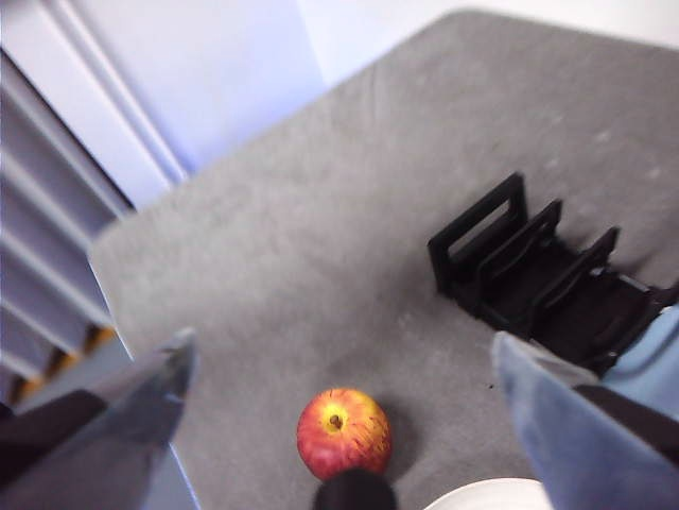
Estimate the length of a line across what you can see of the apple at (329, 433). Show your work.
Real size ≈ 7.2 cm
Edges: (296, 437), (389, 427)
Size in pixels = √((389 − 296)² + (437 − 427)²) = 94 px
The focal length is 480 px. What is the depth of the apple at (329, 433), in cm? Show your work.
Depth = focal length × real size / size in pixels = 480 × 7.2 / 94 = 36.8 cm
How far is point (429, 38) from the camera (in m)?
0.836
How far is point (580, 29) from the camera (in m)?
0.725
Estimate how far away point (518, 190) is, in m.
0.459
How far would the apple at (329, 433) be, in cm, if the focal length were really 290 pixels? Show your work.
Depth = focal length × real size / size in pixels = 290 × 7.2 / 94 = 22.2 cm
